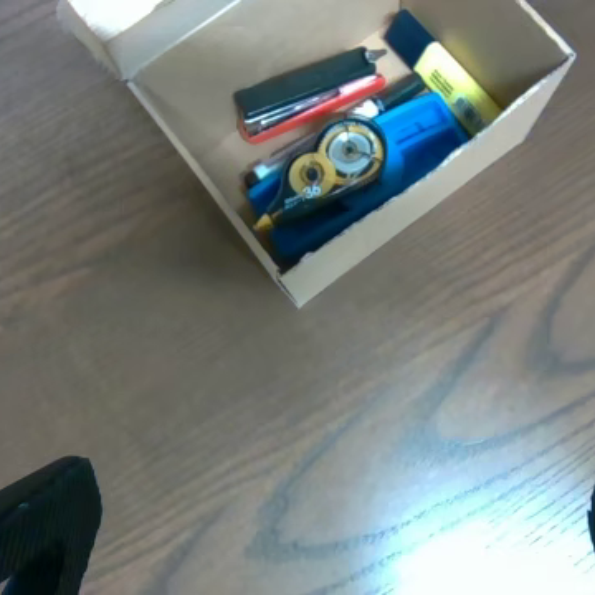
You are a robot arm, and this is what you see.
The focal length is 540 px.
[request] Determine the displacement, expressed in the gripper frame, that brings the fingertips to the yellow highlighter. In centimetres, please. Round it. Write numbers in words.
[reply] Five centimetres right, then seven centimetres up, then thirty-three centimetres forward
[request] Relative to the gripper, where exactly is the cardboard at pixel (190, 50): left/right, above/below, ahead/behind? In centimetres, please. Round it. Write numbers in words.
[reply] Eight centimetres left, then seven centimetres up, then twenty-five centimetres forward
